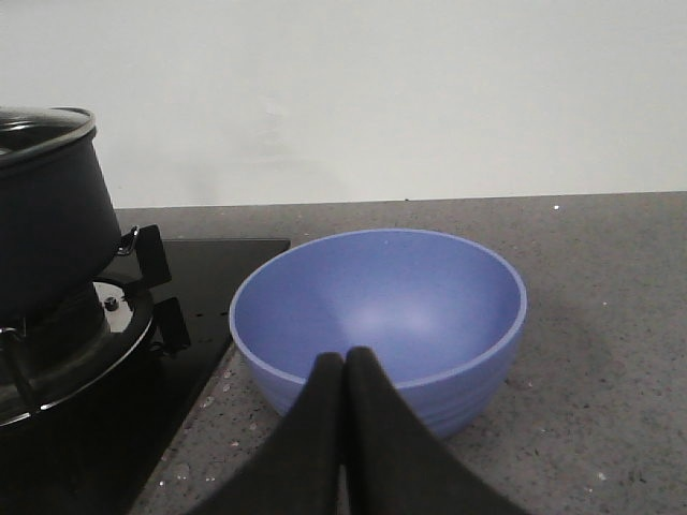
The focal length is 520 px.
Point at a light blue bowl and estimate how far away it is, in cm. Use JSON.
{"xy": [435, 300], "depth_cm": 32.9}
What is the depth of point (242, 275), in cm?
44.3
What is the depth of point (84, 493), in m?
0.259
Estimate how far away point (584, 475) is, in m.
0.245
